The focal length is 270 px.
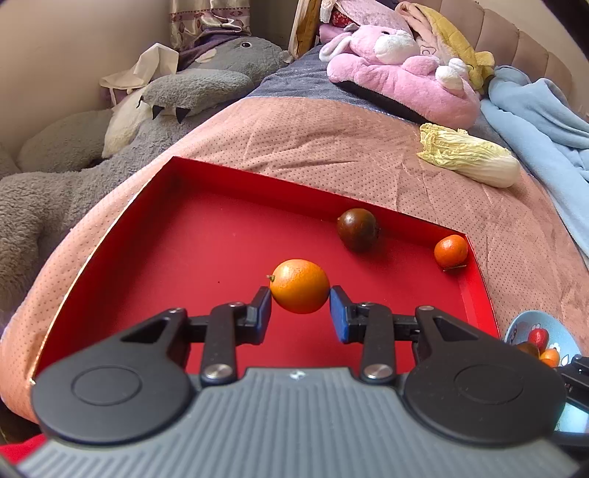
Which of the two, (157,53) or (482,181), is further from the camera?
(157,53)

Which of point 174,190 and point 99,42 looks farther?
point 99,42

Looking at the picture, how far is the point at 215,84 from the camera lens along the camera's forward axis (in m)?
0.697

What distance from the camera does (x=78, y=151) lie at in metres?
0.618

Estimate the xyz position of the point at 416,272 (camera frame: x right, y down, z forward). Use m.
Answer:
(0.119, 0.046, 0.256)

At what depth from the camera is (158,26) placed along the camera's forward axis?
0.934 m

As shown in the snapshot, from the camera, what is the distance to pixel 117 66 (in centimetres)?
85.0

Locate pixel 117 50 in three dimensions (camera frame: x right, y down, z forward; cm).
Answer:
(-78.5, -76.1, 80.6)

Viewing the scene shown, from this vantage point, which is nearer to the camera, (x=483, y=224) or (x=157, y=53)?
(x=483, y=224)

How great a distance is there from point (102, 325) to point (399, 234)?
0.940ft

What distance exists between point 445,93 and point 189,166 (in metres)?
0.486

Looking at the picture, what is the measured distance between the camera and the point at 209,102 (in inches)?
27.10

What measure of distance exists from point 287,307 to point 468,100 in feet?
1.838

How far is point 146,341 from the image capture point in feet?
0.254

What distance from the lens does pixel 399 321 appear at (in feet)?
0.310

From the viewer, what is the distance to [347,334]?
9.9 centimetres

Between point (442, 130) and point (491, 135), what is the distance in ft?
1.313

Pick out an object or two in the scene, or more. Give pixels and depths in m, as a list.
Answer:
- blue bowl [523,324]: 0.216 m
- orange fruit [300,286]: 0.144 m
- dark brown fruit [358,230]: 0.242 m
- napa cabbage [471,154]: 0.388 m
- red tray [206,235]: 0.232 m
- small orange [450,251]: 0.251 m
